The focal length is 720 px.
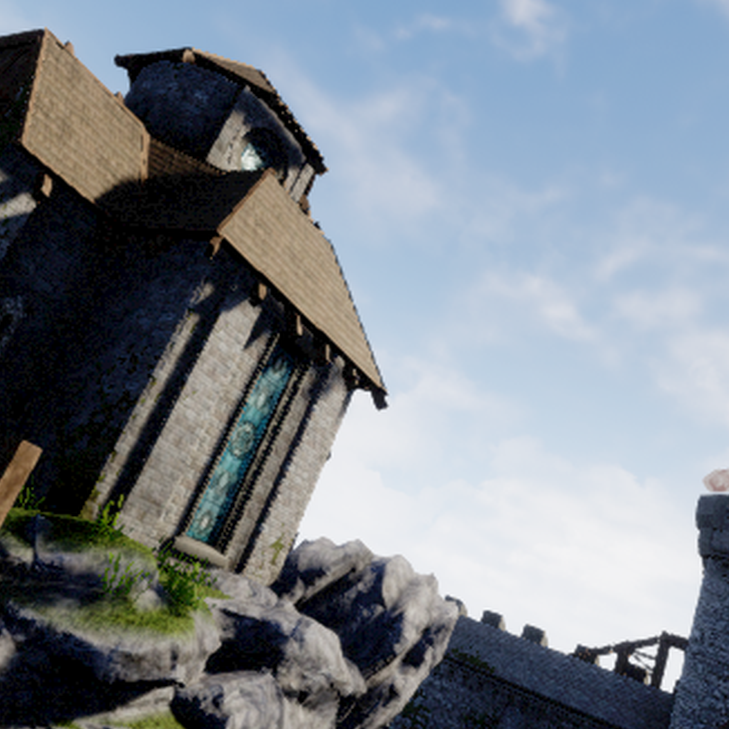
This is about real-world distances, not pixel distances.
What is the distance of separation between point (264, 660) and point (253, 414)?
5.19 meters

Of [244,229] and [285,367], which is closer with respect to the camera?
[244,229]

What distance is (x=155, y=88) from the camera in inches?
757

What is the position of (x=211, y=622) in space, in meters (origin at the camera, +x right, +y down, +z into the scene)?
(-2.53, 4.28, 11.96)

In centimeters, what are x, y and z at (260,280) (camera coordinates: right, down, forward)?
(-212, -172, 1479)

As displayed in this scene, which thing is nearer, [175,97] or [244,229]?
[244,229]

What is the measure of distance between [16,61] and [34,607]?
1162 cm

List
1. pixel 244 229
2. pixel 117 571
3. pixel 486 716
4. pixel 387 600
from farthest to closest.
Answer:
pixel 486 716 > pixel 387 600 > pixel 244 229 > pixel 117 571

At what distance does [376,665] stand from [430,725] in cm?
3015

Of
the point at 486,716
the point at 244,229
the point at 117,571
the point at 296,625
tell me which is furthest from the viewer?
the point at 486,716

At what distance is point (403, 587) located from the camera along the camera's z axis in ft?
61.2

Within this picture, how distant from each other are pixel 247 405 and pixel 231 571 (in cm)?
367

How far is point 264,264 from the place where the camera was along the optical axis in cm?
1491

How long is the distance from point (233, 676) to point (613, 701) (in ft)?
108

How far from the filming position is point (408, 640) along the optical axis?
17.2 m

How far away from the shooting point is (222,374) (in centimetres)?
1455

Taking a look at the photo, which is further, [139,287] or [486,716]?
[486,716]

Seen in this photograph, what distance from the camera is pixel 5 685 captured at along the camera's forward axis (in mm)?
9416

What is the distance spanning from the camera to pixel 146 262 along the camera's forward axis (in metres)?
15.2

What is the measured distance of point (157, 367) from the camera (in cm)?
1350

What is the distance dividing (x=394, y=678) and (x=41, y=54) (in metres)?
16.1

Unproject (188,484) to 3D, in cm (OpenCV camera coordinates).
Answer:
(-351, 240, 1452)

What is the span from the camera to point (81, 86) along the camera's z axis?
16.0 metres
